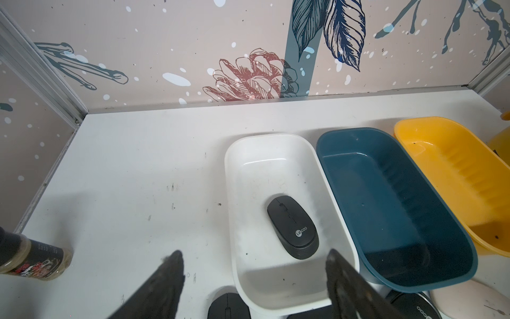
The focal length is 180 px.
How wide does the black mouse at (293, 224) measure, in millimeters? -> About 58 mm.
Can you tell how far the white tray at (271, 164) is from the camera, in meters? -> About 0.376 m.
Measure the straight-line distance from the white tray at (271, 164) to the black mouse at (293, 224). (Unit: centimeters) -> About 12.8 cm.
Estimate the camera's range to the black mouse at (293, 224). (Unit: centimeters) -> About 28.2 cm.
